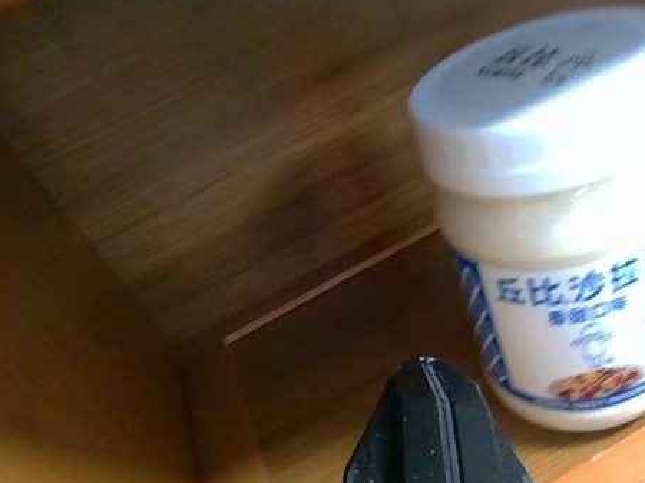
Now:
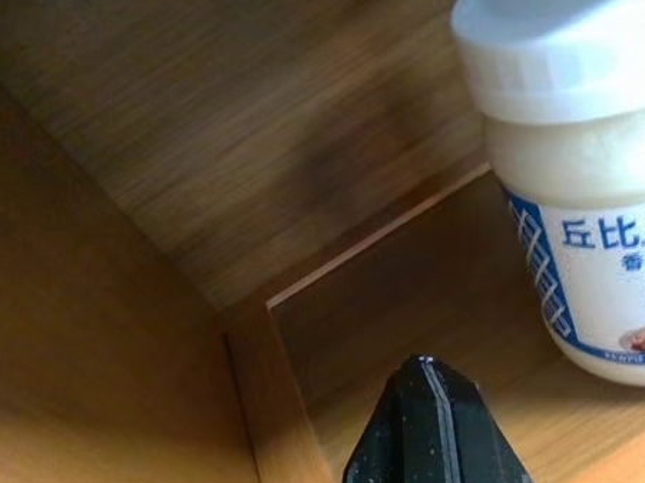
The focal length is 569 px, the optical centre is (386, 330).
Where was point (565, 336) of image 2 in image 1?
[500, 382]
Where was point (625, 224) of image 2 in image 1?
[550, 285]
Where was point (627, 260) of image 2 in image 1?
[552, 316]
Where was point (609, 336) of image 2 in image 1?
[538, 383]
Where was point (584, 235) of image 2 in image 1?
[516, 292]
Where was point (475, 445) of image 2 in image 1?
on the gripper
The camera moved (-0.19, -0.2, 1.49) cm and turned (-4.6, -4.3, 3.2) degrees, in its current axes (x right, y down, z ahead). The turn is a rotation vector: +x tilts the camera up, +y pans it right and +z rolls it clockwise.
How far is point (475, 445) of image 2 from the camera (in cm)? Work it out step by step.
Same point in image 1: it moves with the camera, so can't triangulate
Depth by eye ~ 8.1 cm
